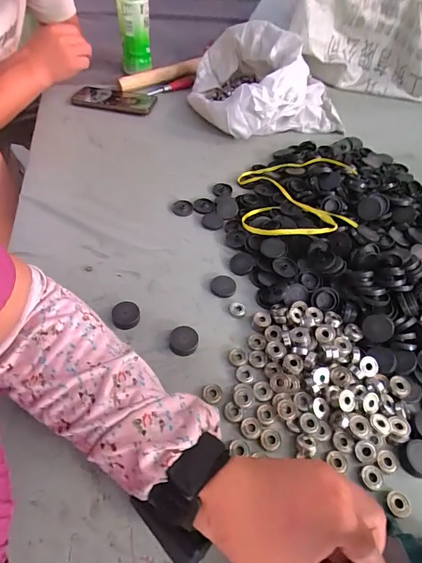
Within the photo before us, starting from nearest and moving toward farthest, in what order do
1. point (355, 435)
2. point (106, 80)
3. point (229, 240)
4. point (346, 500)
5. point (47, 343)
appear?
point (346, 500) → point (47, 343) → point (355, 435) → point (229, 240) → point (106, 80)

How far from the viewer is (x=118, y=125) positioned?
0.69m

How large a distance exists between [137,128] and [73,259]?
33.9 centimetres

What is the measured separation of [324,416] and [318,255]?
0.682ft

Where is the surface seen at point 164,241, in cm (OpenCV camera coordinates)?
(-6.8, -5.8, 51.6)

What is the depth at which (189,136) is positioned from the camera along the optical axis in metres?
0.69

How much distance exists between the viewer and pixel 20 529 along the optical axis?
0.982 ft

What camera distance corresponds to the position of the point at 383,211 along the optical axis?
521mm

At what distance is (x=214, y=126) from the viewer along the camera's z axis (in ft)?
2.29

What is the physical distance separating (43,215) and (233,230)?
11.11 inches

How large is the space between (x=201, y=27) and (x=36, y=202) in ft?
2.91

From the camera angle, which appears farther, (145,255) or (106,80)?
(106,80)

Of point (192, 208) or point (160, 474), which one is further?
point (192, 208)

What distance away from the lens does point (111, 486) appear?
0.32 m

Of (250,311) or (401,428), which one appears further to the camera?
(250,311)

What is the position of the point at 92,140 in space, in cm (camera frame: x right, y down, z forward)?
(-21.8, -26.0, 65.9)

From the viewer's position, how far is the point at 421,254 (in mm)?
479

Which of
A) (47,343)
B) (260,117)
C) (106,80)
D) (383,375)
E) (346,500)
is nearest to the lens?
(346,500)

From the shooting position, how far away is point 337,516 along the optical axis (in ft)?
0.72

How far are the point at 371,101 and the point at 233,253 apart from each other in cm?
65.7

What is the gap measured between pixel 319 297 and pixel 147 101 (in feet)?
1.84

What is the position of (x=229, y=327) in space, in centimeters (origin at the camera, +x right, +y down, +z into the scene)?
(2.2, 5.6, 43.7)

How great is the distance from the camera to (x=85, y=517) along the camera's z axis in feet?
1.01
